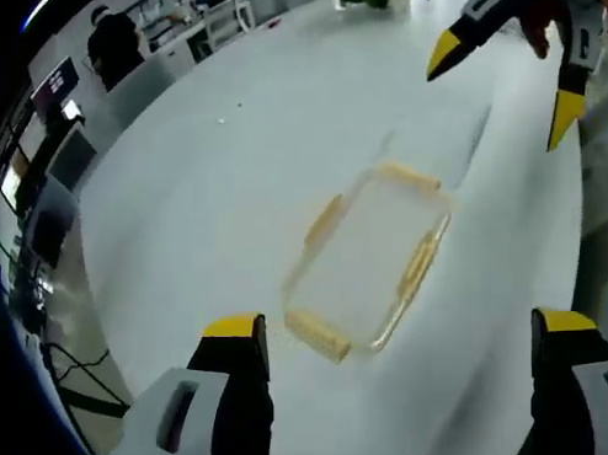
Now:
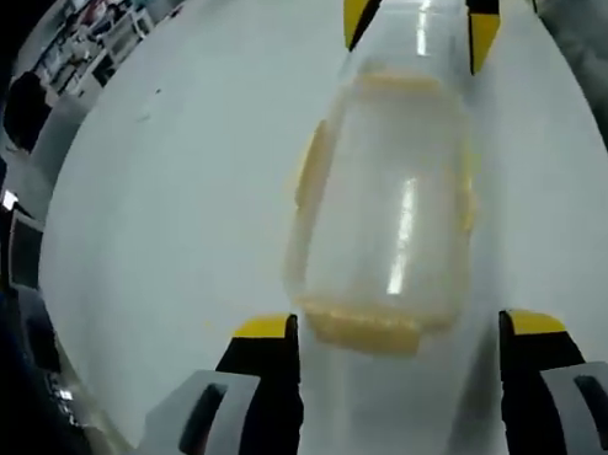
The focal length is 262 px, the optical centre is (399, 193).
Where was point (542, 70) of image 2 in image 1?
[547, 182]
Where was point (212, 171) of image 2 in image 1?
[262, 195]
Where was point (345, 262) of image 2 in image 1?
[322, 289]
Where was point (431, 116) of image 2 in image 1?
[424, 208]
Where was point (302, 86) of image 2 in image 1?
[344, 153]
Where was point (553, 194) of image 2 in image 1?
[494, 297]
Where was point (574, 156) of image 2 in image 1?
[534, 270]
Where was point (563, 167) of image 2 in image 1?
[517, 277]
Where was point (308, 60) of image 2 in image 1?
[356, 131]
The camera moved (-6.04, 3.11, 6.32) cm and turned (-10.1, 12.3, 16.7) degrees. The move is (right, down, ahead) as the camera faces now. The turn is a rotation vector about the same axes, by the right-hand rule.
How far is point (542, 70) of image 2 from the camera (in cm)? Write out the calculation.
In image 1: (547, 182)
Lens distortion: too large to triangulate
Depth by eye ≈ 23.8 cm
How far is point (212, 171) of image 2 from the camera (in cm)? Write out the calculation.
In image 1: (262, 195)
Lens distortion: too large to triangulate
Depth by eye ≈ 18.5 cm
